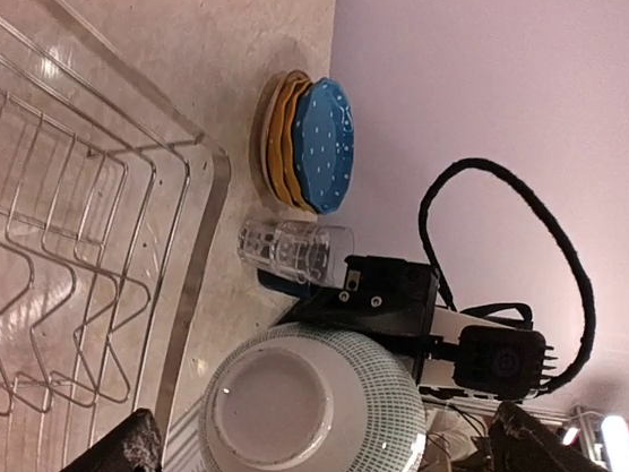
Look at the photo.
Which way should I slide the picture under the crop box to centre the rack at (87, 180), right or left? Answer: right
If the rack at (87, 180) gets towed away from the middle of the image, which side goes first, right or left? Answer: left
